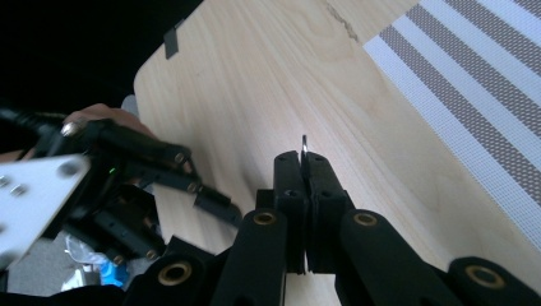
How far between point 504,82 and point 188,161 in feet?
0.677

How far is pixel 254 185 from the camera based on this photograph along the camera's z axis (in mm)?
246

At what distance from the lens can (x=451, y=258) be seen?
6.28 inches

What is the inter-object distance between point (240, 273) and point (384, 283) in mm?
27

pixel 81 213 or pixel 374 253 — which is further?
pixel 81 213

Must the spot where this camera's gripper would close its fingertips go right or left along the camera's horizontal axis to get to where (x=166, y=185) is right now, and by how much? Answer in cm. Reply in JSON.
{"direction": "left", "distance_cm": 7.9}

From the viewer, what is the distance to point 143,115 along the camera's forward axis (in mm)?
367

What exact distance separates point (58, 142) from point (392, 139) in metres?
0.210

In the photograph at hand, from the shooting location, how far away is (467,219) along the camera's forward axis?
0.524ft

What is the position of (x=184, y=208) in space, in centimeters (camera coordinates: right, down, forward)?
(-8.7, 5.6, 28.5)

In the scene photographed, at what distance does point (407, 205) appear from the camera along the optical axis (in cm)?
17.8

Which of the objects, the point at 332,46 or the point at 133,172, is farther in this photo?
the point at 332,46

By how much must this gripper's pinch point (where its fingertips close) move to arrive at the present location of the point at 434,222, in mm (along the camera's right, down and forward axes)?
(92, 34, 56)

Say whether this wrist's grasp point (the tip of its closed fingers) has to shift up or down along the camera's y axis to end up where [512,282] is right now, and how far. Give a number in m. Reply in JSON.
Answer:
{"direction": "down", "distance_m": 0.016}

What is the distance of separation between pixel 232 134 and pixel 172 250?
0.121m

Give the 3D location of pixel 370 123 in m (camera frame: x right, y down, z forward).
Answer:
(0.075, -0.023, 0.203)

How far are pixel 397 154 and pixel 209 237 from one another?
0.177 metres

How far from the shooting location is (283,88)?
0.254 metres

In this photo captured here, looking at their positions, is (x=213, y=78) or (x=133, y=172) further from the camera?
(x=213, y=78)

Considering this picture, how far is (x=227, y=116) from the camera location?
11.18 inches

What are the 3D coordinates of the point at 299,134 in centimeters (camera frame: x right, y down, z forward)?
(2.5, -1.6, 23.4)

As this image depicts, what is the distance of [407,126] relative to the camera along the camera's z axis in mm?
189

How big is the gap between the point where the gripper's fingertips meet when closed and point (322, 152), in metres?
0.112

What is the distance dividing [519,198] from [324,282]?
126 millimetres

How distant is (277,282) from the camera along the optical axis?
0.052 m

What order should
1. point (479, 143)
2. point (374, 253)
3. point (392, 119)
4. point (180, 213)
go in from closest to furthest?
point (374, 253)
point (479, 143)
point (392, 119)
point (180, 213)

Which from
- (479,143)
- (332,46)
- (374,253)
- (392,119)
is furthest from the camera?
(332,46)
